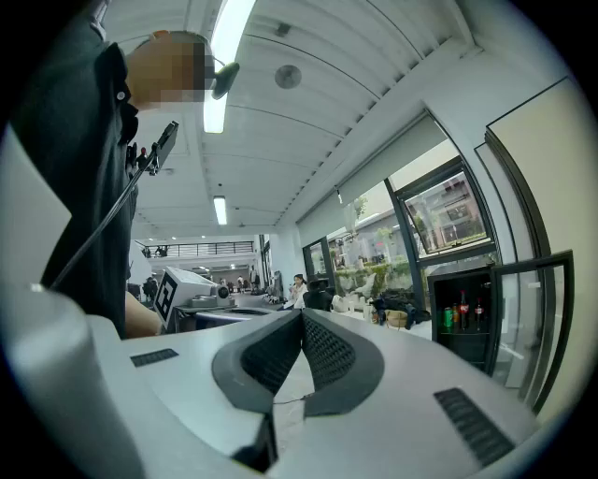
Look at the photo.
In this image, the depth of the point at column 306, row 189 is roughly 274cm.
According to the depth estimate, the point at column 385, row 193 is 166cm from the camera.
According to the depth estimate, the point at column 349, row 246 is 237cm from the camera.
